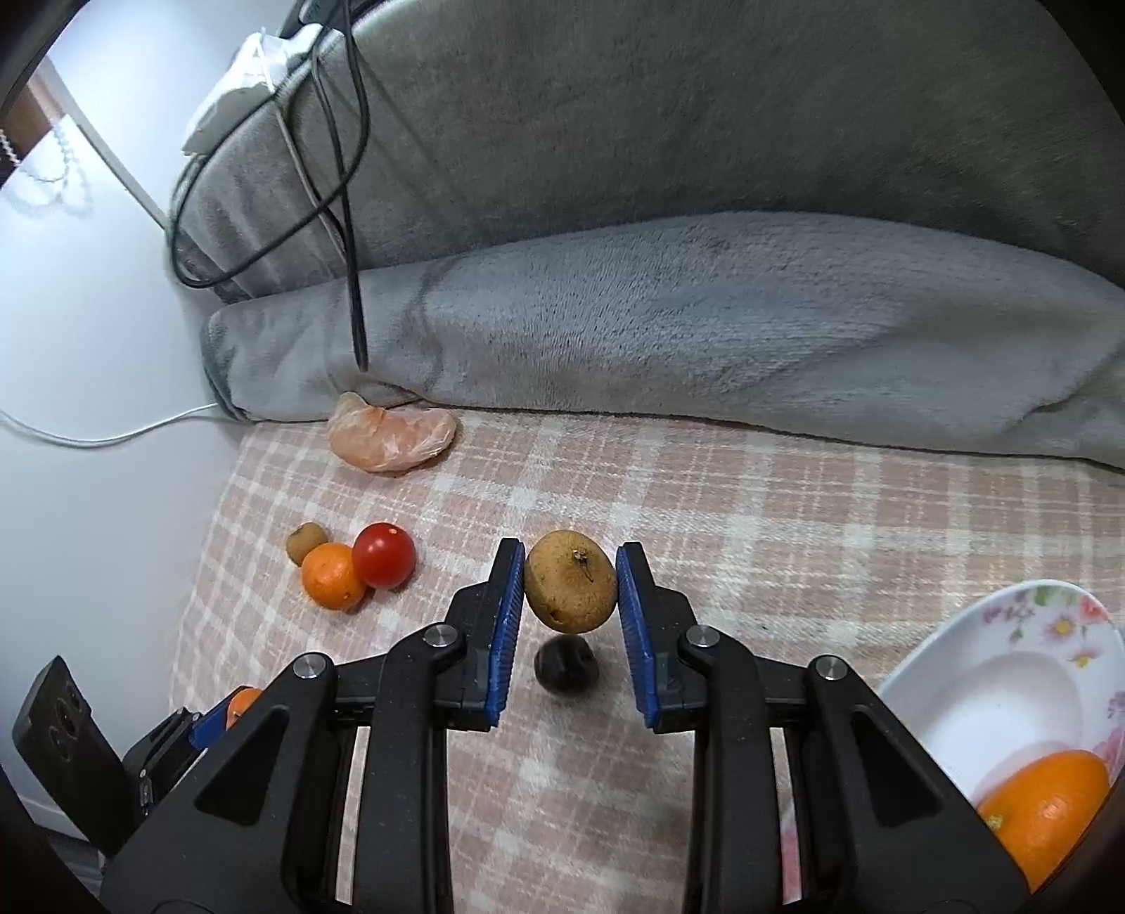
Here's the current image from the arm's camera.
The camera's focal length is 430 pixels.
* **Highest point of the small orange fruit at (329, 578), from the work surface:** 3 cm
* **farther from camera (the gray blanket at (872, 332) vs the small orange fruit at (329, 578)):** the small orange fruit
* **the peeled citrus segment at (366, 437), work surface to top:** 2 cm
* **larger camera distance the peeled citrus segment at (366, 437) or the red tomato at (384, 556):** the peeled citrus segment
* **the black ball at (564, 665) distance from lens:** 14 cm
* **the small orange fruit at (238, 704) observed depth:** 15 cm
